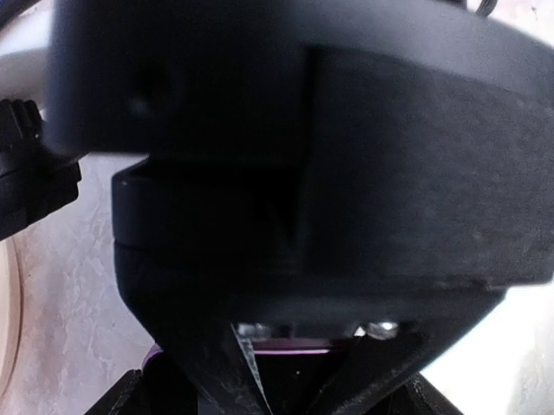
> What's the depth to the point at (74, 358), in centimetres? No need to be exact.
18 cm
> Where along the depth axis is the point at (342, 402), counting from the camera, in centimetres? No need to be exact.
7 cm
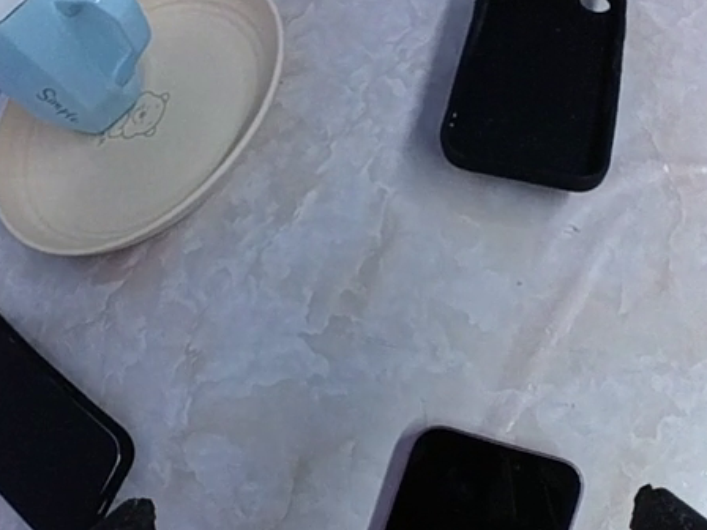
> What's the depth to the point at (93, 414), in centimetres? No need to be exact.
24 cm
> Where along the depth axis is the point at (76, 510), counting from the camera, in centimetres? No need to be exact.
23 cm
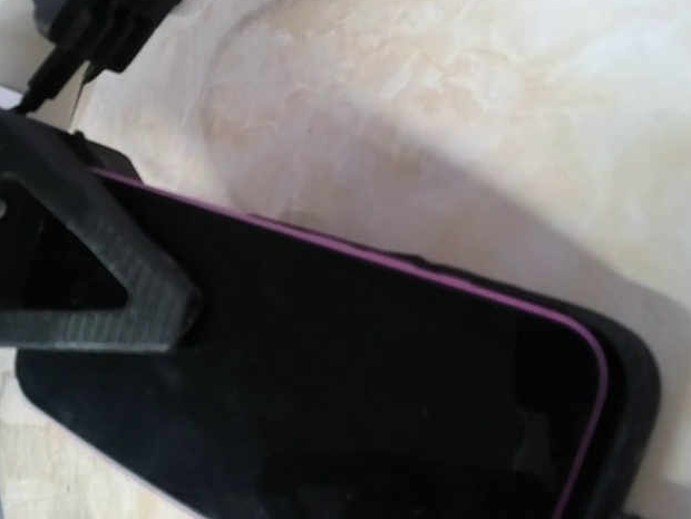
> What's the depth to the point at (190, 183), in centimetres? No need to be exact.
26 cm
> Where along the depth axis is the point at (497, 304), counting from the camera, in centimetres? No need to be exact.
10 cm
